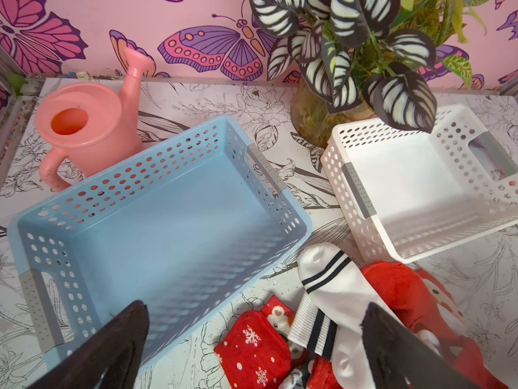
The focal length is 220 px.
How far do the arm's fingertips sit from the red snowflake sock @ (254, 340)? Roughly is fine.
The red snowflake sock @ (254, 340) is 9 inches away.
